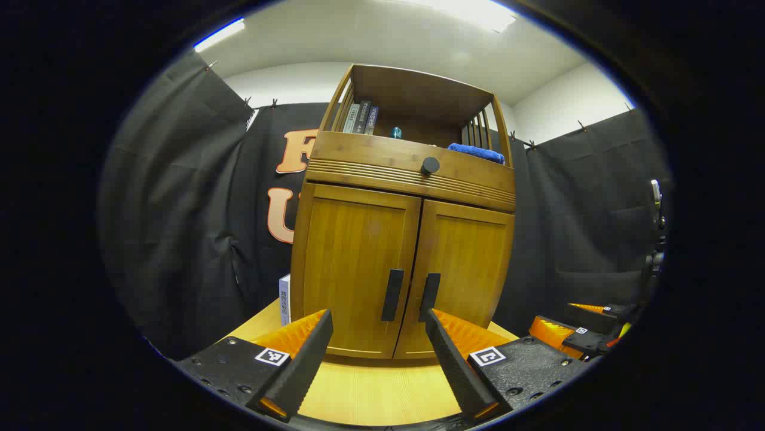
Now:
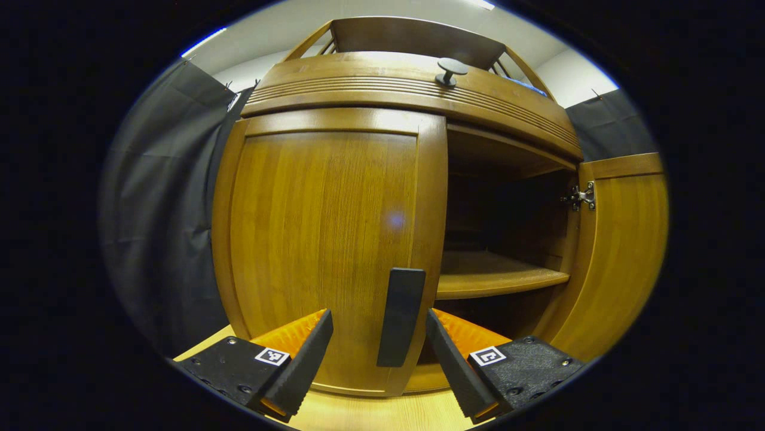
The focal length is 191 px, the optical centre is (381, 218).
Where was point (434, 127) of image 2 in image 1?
[415, 205]
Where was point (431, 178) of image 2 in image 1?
[409, 230]
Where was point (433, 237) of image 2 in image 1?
[408, 256]
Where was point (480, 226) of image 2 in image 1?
hidden
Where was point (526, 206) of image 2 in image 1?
hidden
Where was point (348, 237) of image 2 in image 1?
[370, 255]
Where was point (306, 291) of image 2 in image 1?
[347, 280]
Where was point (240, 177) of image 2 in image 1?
[312, 221]
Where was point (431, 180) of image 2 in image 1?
[409, 231]
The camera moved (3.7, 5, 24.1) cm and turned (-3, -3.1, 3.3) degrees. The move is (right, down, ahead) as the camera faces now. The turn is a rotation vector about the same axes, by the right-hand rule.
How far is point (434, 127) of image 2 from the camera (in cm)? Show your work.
In image 1: (415, 205)
Lens distortion: too large to triangulate
Depth ~ 18.3 cm
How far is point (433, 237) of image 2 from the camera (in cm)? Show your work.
In image 1: (408, 256)
Lens distortion: small
Corrected for the turn = (408, 256) rotated by (3, 3.1, -3.3) degrees = (420, 244)
Parallax in x = 420 - 433 = -13 px
Pixels from centre = 420 - 381 = 39 px
Depth = (focal length * move right - pixels from centre * move ahead) / parallax = (191 * 3.7 - 39 * 24.1) / (-13) = (706.7 - 939.9) / (-13) = -233.2 / (-13) = 17.9 cm
